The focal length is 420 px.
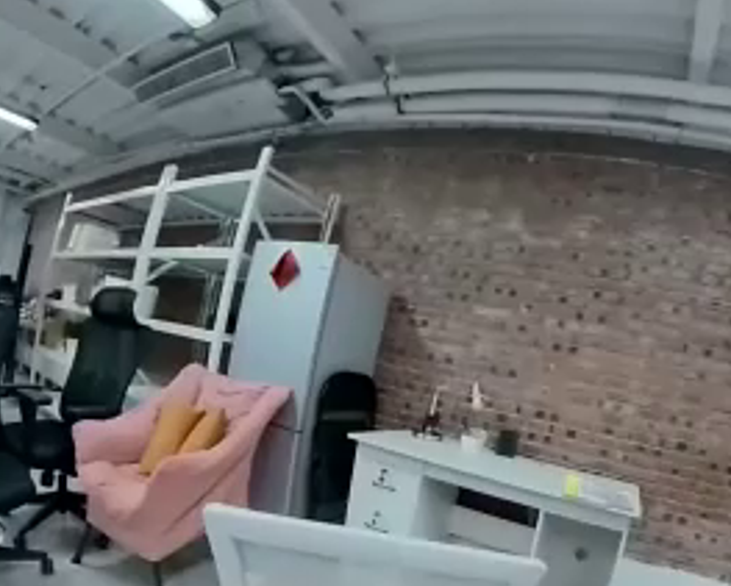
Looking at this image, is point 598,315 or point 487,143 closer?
point 598,315

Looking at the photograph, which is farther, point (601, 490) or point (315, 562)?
point (601, 490)

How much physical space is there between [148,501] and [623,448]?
1.957m

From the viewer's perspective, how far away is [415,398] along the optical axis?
2265mm

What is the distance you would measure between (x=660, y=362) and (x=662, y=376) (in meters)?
0.069

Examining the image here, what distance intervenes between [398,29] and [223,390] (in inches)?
86.56

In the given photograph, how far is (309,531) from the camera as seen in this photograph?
0.468m

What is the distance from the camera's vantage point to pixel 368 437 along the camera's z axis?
1.769 metres

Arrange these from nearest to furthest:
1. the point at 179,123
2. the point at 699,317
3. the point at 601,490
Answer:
the point at 601,490 < the point at 699,317 < the point at 179,123

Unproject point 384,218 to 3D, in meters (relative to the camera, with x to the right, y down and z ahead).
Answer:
(0.110, -0.464, 2.708)

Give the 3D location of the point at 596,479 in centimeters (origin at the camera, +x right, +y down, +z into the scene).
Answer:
(99.5, 81.8, 153.5)

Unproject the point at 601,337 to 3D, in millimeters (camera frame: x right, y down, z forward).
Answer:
(1110, 177, 1786)

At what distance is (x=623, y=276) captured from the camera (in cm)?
180.4

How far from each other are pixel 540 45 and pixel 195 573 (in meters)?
3.129

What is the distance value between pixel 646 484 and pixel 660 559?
0.389 m

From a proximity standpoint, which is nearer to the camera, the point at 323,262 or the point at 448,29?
the point at 323,262

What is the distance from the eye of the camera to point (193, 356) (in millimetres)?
3245

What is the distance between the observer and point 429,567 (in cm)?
43.7

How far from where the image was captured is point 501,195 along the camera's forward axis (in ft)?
7.546

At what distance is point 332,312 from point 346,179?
1291 millimetres

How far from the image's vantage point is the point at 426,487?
1.604 metres

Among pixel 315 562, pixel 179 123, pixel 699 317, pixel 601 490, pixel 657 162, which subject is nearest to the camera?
pixel 315 562

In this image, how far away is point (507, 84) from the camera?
6.636 feet
